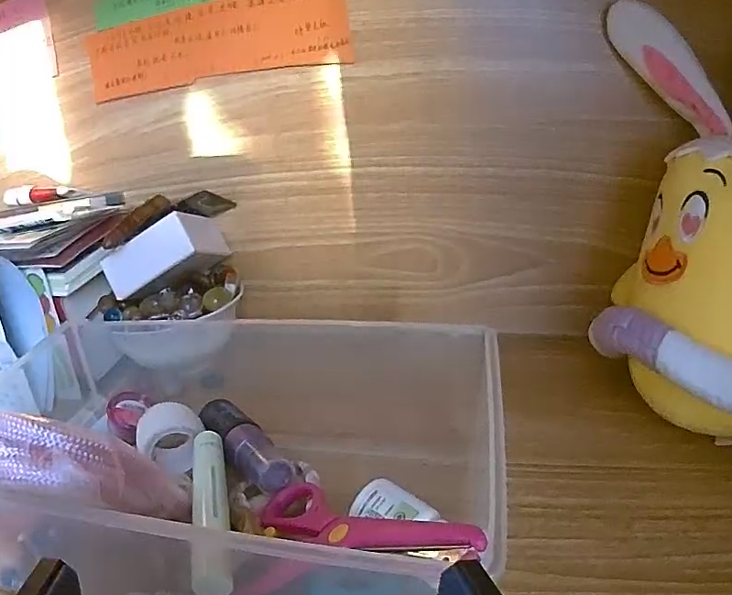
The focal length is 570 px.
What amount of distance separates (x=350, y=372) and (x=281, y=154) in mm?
193

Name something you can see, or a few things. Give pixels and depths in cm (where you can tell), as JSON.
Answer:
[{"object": "pale green tube", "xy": [208, 501], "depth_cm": 22.6}, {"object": "clear plastic bin", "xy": [492, 404]}, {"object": "bag", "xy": [48, 455], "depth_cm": 16.6}, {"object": "tape roll", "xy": [169, 429], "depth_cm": 27.5}]

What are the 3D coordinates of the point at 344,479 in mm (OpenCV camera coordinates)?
(-10, 95, 289)

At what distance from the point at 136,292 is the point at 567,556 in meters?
0.324

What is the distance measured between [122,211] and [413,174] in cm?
21.7

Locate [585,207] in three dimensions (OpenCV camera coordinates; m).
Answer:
(0.163, -0.072, 0.396)

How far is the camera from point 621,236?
1.308ft

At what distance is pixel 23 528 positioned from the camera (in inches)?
6.86

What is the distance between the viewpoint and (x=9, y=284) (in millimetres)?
324

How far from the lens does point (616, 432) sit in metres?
0.318

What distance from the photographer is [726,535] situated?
23.2 cm

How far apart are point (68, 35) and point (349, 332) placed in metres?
0.344

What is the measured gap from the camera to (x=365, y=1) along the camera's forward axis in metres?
0.364

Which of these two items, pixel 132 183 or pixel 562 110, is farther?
pixel 132 183

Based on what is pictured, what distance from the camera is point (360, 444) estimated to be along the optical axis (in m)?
0.315

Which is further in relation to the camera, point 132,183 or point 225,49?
point 132,183

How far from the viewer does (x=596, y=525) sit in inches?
9.77

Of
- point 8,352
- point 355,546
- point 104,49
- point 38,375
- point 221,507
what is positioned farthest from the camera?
point 104,49
